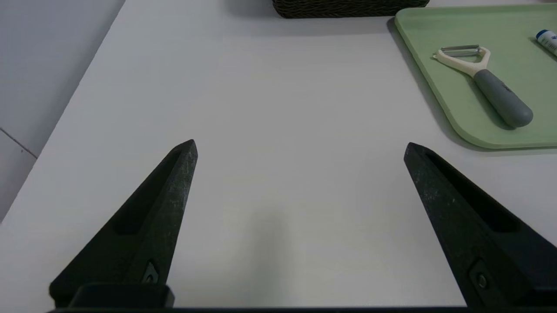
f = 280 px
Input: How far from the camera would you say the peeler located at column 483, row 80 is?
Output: Roughly 0.320 m.
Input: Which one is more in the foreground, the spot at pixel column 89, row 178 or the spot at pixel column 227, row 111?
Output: The spot at pixel column 89, row 178.
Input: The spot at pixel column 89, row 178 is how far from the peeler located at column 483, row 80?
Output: Roughly 0.433 m.
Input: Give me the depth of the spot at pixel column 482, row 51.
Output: Roughly 0.365 m.
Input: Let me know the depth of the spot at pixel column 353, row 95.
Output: Roughly 0.328 m.
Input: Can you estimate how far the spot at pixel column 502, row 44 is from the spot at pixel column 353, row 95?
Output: Roughly 0.244 m.
